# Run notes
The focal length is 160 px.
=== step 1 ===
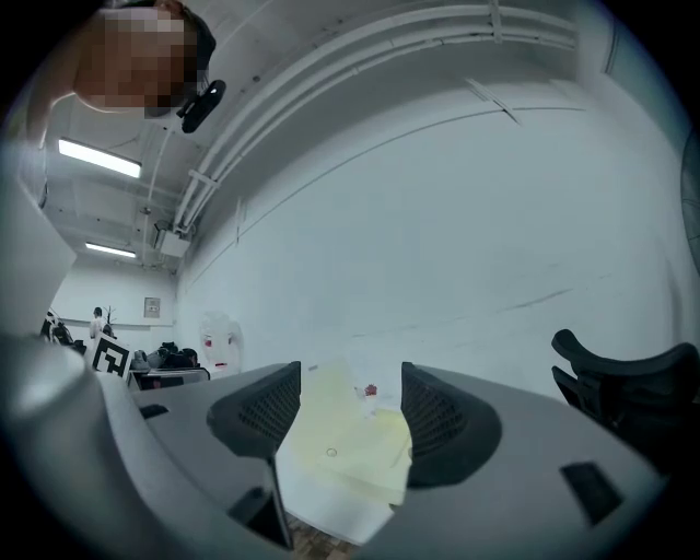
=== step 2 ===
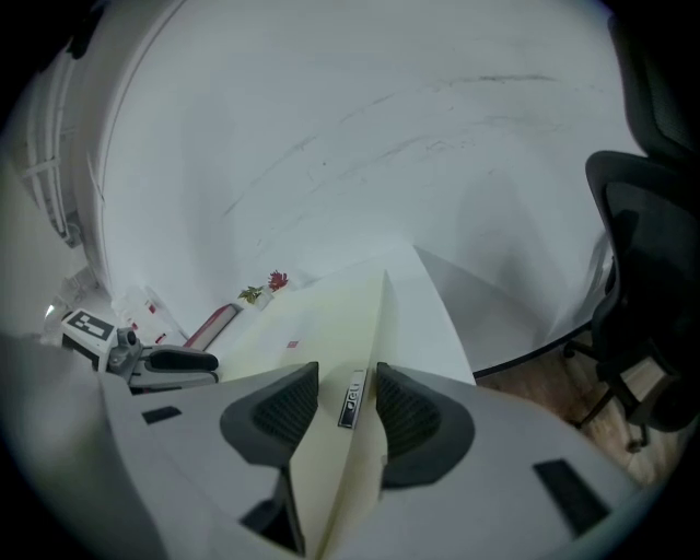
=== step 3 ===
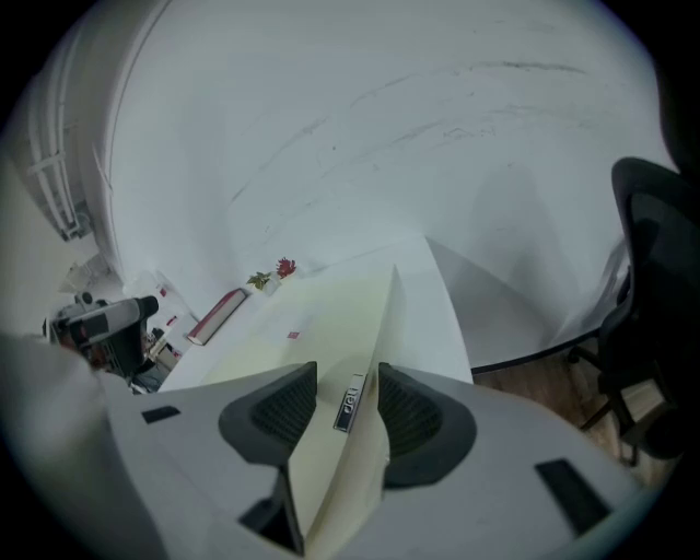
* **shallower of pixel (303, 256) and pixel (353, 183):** Pixel (353, 183)
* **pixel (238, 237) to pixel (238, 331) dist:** 295 mm
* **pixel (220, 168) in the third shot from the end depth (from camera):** 1206 mm
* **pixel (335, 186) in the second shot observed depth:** 332 mm
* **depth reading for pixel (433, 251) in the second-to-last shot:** 371 mm
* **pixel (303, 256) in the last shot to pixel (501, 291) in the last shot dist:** 577 mm
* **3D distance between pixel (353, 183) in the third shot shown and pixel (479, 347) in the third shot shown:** 697 mm
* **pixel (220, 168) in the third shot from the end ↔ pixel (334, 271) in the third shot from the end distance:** 1655 mm
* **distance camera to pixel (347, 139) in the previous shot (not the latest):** 277 mm
